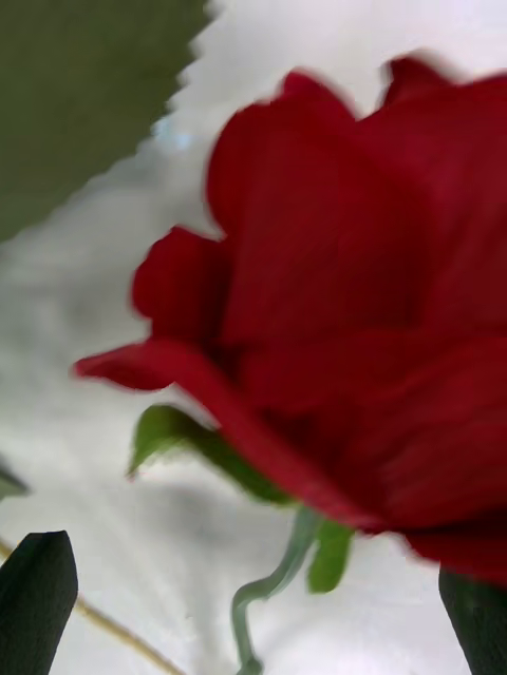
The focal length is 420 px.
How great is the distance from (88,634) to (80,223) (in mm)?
165

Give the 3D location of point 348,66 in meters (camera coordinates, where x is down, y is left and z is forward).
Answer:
(-0.054, -0.020, 0.081)

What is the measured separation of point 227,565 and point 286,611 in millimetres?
30

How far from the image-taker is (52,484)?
0.443 feet

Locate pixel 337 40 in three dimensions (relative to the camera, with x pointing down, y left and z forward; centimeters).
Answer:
(-5.8, -1.7, 7.9)

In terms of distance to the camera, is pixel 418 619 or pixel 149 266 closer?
pixel 149 266

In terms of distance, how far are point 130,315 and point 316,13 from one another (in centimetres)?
7.7

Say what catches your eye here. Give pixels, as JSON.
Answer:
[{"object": "rose", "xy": [350, 317]}]

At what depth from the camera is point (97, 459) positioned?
0.128 meters

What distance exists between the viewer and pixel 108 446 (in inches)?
4.95

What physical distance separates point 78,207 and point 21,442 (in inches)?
3.05

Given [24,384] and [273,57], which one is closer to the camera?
[273,57]

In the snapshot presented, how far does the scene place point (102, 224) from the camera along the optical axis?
98 mm

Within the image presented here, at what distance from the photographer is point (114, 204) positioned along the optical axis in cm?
9.6

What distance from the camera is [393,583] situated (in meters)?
0.136

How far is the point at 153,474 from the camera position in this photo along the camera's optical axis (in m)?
0.128

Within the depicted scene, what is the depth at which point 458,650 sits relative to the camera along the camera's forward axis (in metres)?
0.146

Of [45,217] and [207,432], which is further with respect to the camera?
[45,217]
